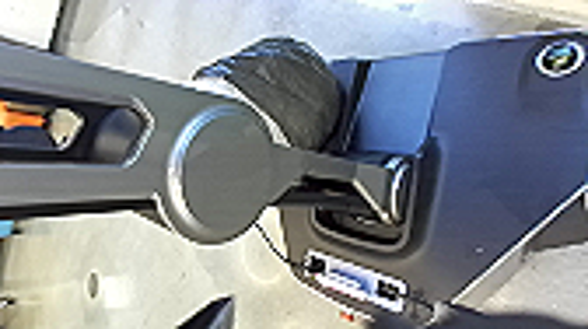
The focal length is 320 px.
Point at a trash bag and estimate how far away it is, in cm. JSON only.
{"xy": [278, 71], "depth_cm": 54.5}
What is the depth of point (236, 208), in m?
0.288
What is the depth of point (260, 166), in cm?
30.0
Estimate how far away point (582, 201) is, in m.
0.426
